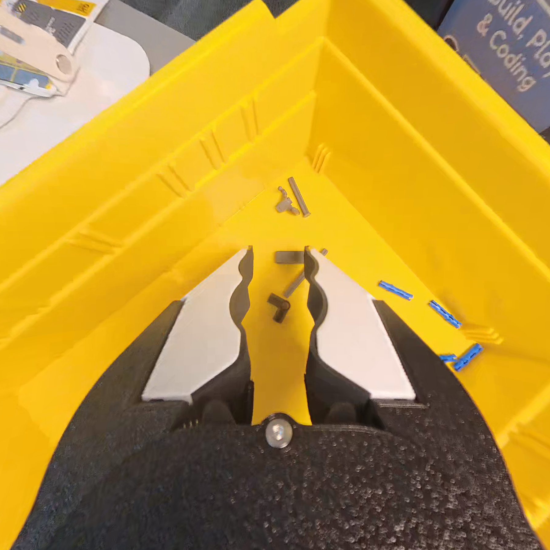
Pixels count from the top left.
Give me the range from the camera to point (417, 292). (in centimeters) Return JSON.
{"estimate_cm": 16.8}

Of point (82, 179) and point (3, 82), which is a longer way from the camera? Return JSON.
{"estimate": "point (3, 82)"}

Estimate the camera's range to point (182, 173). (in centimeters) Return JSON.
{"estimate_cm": 11.3}

